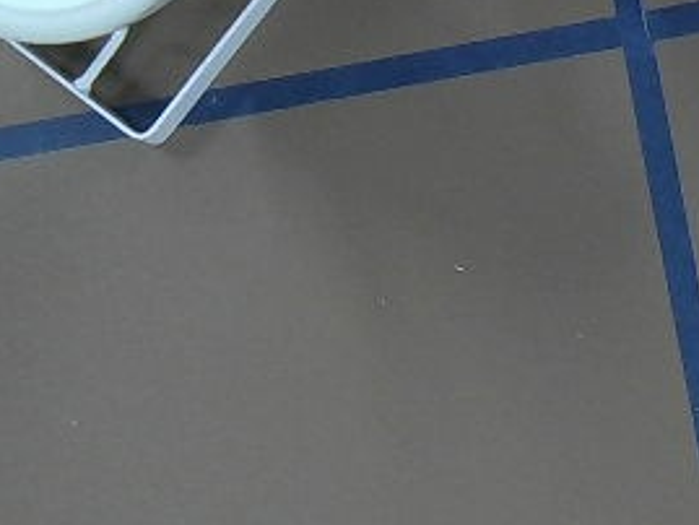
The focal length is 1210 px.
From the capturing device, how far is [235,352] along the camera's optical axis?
1.257 feet

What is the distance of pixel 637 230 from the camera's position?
36.7 cm

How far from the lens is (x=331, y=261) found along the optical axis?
38.0 cm

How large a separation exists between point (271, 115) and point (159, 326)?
0.241ft

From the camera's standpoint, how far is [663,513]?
1.196 feet

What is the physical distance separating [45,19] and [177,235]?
15.7 centimetres

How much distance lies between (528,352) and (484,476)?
1.62 inches

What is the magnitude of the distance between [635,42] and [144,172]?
0.157 m

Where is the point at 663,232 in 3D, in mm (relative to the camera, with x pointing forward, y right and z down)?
(366, 97, -9)

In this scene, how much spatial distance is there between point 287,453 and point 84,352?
0.228 feet

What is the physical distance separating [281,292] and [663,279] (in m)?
0.118

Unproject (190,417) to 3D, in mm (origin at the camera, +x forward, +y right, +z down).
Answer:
(384, -48, 48)

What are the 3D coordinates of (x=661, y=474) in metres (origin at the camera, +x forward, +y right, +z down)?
(0.365, 0.096, 0.066)

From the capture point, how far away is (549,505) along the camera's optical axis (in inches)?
14.54

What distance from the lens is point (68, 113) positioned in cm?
39.1

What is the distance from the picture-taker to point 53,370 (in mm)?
390

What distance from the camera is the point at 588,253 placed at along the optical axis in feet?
1.211

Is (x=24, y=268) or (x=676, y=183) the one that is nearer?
(x=676, y=183)

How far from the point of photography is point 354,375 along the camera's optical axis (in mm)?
378

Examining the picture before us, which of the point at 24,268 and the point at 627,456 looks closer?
the point at 627,456
